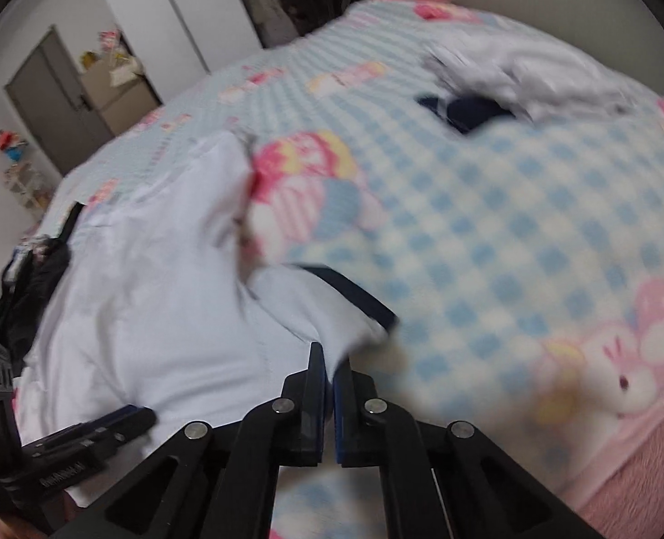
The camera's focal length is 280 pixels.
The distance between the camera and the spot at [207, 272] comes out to 19 centimeters.
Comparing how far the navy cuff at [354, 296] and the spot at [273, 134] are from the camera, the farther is the spot at [273, 134].
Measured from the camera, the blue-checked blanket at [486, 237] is 15 centimeters away.
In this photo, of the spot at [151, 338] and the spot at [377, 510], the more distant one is the spot at [151, 338].
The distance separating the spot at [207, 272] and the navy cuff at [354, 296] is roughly 11 centimeters.
